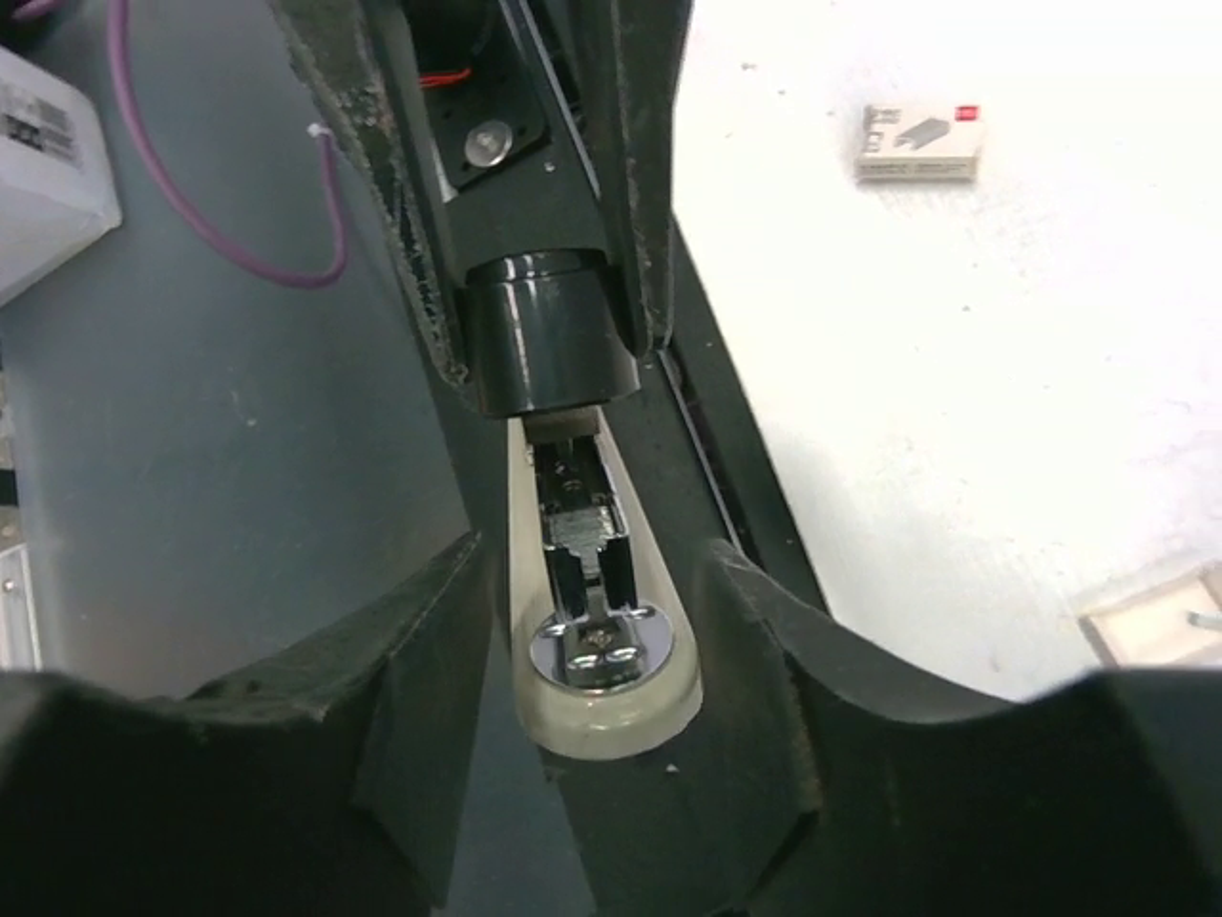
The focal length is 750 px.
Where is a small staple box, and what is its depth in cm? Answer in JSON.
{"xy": [913, 142], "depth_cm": 34.1}
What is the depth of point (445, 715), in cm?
10.5
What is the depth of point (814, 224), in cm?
37.2
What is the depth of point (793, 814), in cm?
7.4
